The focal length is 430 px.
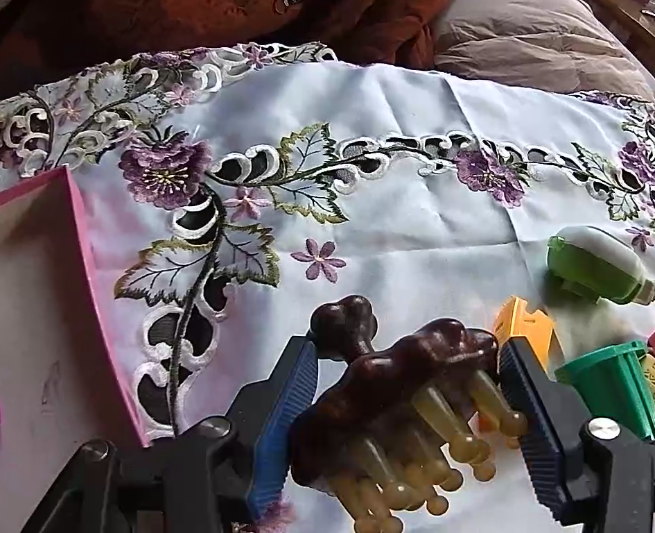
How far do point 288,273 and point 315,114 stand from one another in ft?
0.469

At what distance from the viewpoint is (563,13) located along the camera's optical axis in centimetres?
48.6

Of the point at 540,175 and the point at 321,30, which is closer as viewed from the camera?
the point at 540,175

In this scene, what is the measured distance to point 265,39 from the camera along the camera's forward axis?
0.488 m

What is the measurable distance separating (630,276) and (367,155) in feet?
0.626

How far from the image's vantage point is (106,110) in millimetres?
278

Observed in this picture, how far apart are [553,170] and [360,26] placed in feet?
1.124

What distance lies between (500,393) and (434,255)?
166 millimetres

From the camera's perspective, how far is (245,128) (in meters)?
0.287

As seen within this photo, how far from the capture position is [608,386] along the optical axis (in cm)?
18.6

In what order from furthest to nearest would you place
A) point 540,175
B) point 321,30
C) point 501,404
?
point 321,30 > point 540,175 > point 501,404

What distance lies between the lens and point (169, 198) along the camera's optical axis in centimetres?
24.9

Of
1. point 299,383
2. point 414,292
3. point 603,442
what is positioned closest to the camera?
point 603,442

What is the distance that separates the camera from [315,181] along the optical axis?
0.866 feet

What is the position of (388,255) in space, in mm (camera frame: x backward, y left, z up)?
(-245, -35, 7)

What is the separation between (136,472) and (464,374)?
0.246ft

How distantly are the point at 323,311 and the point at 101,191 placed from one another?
19.2 centimetres

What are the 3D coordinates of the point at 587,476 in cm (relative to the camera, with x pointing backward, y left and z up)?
(-6.1, -4.5, -4.0)

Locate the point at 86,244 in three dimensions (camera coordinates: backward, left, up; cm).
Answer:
(-20.4, 13.2, 0.9)

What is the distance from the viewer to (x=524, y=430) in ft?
0.269

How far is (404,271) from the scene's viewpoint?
9.47 inches

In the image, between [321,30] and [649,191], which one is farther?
[321,30]
